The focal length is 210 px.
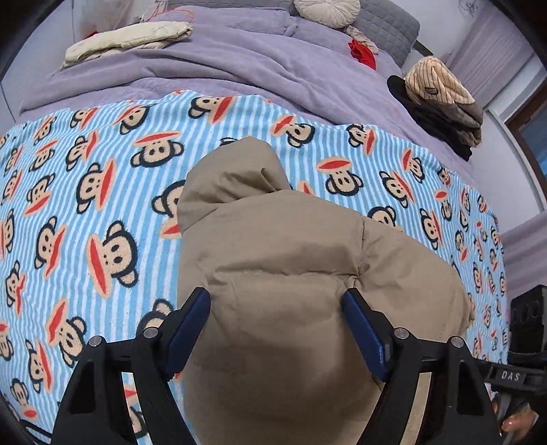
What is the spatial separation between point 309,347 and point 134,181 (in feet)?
0.894

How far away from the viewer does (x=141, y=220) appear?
0.708 ft

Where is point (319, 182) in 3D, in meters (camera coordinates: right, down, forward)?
(0.068, -0.079, 0.312)

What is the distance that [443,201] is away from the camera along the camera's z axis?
372 millimetres

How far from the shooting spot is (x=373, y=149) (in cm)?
37.5

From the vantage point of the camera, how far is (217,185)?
0.165 m

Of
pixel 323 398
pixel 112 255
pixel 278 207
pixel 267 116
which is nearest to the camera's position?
pixel 323 398

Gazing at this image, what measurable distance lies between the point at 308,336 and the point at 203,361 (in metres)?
0.062

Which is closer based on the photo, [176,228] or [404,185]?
[176,228]

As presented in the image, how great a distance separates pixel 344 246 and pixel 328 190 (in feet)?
0.672

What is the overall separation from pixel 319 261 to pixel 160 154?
26.0 cm

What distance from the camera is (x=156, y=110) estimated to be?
0.267 m

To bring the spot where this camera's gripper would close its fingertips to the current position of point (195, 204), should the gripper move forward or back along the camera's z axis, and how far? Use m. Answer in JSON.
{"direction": "forward", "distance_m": 0.040}

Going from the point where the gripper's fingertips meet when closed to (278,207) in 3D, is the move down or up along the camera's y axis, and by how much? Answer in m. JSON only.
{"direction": "up", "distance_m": 0.052}

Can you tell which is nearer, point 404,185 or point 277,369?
point 277,369

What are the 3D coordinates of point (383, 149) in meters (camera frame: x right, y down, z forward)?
(0.230, -0.179, 0.382)

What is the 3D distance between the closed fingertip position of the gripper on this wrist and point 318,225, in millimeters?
49

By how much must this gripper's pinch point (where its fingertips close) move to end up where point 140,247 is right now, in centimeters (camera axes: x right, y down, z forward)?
(-15.4, -1.9, 7.4)

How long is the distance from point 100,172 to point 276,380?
32.8 centimetres

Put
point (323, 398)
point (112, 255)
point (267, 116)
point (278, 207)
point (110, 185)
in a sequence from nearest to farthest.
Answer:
1. point (323, 398)
2. point (278, 207)
3. point (112, 255)
4. point (110, 185)
5. point (267, 116)

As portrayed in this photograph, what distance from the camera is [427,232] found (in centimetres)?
32.7

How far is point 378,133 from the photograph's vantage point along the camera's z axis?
0.380 metres

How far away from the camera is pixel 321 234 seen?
5.01 inches

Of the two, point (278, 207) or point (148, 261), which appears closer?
point (278, 207)

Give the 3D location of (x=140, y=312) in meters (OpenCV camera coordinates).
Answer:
(-0.144, 0.084, 0.180)

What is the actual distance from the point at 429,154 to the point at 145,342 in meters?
0.600

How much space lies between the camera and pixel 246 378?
0.315ft
